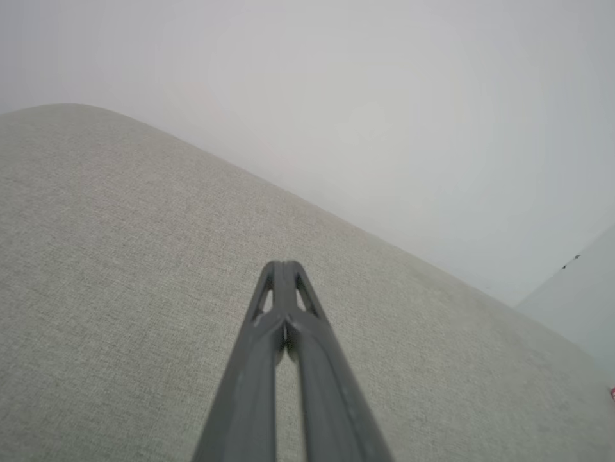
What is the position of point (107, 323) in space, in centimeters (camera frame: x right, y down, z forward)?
(-12.6, 5.8, 19.1)

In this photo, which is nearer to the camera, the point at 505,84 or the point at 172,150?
the point at 172,150

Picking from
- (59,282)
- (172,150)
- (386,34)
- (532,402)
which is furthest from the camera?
(386,34)

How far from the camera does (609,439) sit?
0.367 meters

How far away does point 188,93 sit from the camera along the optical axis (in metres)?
0.572

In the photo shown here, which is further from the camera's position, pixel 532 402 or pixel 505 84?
pixel 505 84

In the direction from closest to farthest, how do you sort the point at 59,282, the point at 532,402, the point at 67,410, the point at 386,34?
1. the point at 67,410
2. the point at 59,282
3. the point at 532,402
4. the point at 386,34

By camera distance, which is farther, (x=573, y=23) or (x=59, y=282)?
(x=573, y=23)

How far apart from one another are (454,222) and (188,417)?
26.58 inches

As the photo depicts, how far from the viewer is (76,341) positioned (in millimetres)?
175

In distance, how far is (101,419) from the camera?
0.157 m

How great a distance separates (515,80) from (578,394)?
49.5 cm

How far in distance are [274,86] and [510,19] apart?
1.313ft

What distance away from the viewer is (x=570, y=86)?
21.99 inches

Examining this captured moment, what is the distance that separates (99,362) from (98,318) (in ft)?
0.094

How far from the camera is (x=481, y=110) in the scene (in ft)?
1.925

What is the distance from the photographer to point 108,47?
1.740ft

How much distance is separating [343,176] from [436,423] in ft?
1.580

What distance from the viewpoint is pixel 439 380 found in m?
0.295

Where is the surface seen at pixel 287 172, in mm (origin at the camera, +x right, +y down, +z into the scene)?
(-41, -122, 653)

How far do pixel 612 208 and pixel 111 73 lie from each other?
1062 mm

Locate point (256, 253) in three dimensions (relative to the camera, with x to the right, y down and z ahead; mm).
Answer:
(-50, 21, 308)

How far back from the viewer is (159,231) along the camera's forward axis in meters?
0.269
